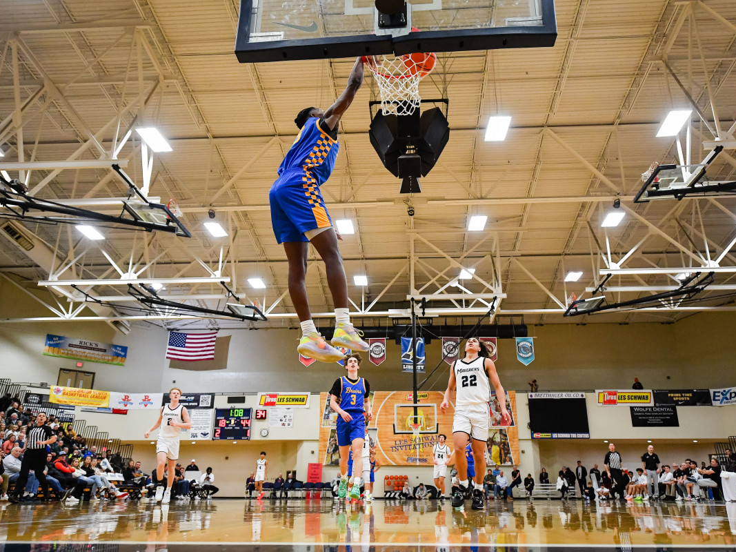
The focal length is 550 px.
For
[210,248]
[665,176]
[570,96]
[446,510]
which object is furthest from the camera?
[210,248]

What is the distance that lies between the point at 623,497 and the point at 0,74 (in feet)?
71.0

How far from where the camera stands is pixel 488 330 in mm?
24463

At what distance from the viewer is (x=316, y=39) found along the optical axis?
445 centimetres

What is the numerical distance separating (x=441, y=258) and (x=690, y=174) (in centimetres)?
1194

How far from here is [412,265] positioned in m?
18.7

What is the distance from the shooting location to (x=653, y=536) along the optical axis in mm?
3444

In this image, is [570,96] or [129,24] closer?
[129,24]

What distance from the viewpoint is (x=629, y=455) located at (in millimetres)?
25017

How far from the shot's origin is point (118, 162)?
10618mm

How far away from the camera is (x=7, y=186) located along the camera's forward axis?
39.7 ft

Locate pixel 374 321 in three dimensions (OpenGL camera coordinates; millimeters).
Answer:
(360, -2367, -28576)

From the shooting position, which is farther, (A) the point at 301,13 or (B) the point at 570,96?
(B) the point at 570,96

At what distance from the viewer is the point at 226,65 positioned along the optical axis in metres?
12.8

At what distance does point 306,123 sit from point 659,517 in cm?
554

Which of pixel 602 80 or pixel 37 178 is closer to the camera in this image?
pixel 602 80

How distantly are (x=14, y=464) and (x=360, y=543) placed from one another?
12332 mm

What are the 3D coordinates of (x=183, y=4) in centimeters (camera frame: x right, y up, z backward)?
(-374, 550, -1126)

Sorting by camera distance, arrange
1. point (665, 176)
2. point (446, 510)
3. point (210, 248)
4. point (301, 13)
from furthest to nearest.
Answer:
point (210, 248), point (665, 176), point (446, 510), point (301, 13)

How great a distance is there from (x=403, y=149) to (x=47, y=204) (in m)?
8.67

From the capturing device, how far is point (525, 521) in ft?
16.5

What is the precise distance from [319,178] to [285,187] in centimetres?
33

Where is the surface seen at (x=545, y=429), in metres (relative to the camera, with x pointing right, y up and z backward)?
(7.46, -6.45, -23.17)
